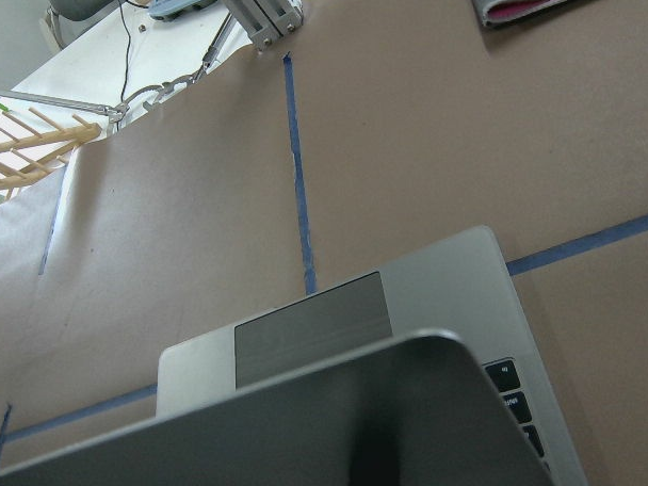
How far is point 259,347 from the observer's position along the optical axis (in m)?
0.391

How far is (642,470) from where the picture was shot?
24.0 cm

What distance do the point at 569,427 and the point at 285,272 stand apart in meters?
0.242

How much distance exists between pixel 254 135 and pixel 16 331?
0.387 metres

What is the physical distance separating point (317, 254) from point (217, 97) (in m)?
0.296

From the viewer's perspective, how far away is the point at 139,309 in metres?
0.504

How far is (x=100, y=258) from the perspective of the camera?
584mm

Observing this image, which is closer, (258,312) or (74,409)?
(258,312)

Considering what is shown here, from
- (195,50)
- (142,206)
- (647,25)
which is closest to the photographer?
(647,25)

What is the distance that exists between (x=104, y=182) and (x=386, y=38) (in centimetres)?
41.2

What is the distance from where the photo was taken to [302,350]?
1.210ft

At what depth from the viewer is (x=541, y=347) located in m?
0.290

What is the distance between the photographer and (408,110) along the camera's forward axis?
0.432m

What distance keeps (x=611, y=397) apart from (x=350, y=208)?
0.233m

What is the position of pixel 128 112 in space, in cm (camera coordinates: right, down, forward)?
(-36.0, -24.0, 91.3)

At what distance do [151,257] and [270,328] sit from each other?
0.206 m

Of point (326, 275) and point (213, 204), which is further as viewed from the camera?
point (213, 204)

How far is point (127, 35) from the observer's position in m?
1.092

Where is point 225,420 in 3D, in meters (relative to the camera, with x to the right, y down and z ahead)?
(-0.025, 0.045, 0.124)

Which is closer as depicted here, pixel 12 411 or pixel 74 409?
pixel 74 409

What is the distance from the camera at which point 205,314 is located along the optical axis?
451mm

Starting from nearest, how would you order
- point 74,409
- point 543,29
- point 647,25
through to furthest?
point 647,25 → point 543,29 → point 74,409

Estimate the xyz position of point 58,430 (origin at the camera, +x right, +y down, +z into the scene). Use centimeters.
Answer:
(-26.2, 18.5, 48.7)
